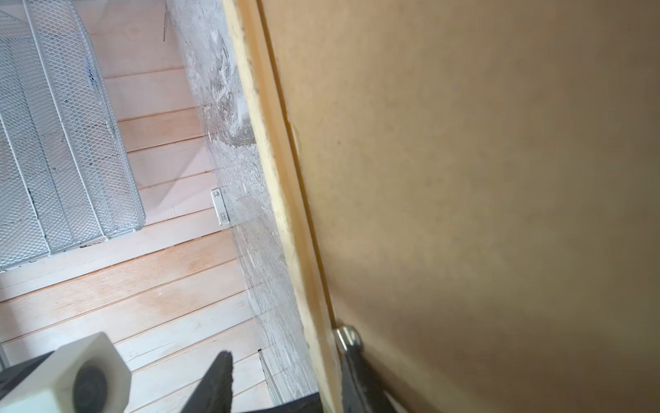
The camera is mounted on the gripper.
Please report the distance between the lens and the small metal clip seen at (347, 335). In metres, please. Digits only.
0.092
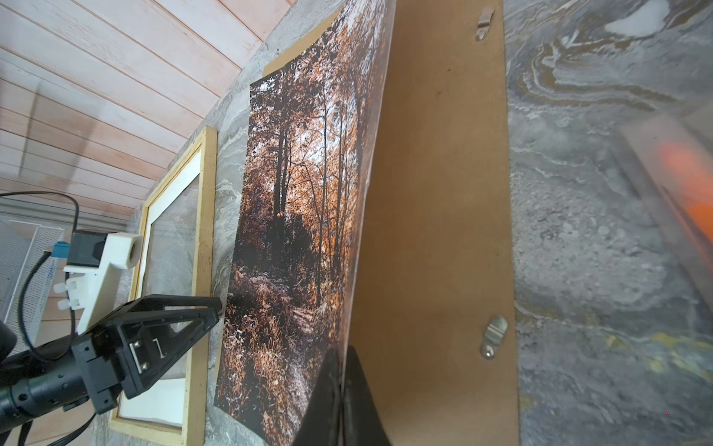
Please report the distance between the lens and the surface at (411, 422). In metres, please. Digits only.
0.152
